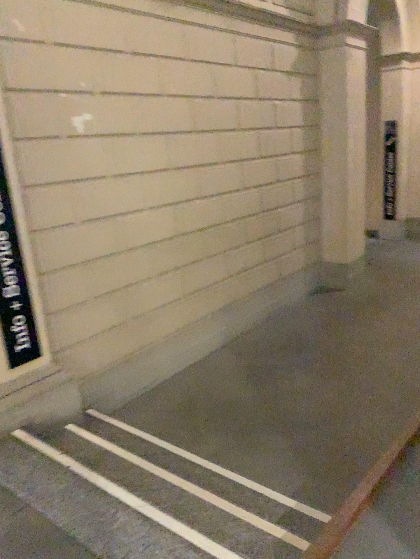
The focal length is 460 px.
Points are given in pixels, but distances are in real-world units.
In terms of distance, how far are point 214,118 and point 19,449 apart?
317cm

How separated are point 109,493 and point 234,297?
9.71 ft

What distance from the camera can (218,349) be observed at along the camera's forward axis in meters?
4.44

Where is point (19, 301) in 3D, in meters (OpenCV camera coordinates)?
(-1.14, 0.17, 2.81)

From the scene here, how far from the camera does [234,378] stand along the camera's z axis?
12.8ft

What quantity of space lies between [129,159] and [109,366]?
1.60m

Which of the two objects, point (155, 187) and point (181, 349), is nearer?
point (155, 187)

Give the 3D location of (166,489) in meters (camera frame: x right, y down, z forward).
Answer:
(-0.21, 1.07, 2.30)

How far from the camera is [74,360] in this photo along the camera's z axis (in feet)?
10.9

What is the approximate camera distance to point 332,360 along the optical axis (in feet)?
13.2

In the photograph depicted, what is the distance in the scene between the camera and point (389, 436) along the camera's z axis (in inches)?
118

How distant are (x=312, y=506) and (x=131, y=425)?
141 centimetres

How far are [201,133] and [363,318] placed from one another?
98.7 inches

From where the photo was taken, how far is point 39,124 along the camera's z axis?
9.52 feet

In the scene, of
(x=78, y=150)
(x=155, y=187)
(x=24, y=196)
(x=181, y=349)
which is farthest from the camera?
(x=181, y=349)

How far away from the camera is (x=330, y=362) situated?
400 centimetres

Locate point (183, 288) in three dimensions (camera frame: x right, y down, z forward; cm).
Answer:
(-23, 14, 422)

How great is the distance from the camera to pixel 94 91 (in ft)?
10.5

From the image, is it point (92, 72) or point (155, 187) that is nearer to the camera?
point (92, 72)

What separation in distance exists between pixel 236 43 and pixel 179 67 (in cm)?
95

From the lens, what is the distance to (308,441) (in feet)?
9.81

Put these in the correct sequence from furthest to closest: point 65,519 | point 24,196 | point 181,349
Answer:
point 181,349, point 24,196, point 65,519
